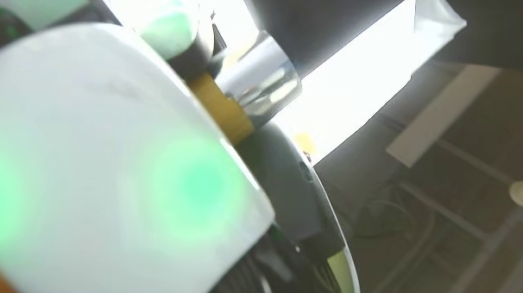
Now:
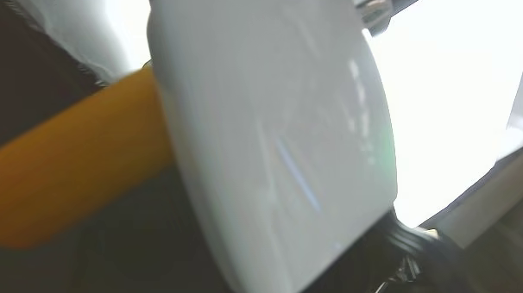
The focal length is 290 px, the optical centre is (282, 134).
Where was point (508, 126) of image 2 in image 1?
[416, 30]
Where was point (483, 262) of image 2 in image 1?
[428, 177]
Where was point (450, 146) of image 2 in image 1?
[354, 55]
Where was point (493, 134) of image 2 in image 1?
[401, 41]
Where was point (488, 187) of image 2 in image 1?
[430, 108]
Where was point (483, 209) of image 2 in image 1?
[426, 130]
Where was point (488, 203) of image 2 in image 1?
[429, 123]
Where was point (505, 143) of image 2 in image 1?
[417, 50]
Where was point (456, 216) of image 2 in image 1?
[402, 139]
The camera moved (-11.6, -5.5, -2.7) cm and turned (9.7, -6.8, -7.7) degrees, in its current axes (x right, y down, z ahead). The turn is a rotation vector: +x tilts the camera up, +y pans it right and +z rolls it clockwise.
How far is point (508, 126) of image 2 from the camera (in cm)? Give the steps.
Same point in image 1: (416, 30)
Lens distortion: too large to triangulate
Depth ≈ 58.5 cm
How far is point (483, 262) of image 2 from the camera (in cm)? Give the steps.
Same point in image 1: (428, 177)
Lens distortion: too large to triangulate
Depth ≈ 170.5 cm
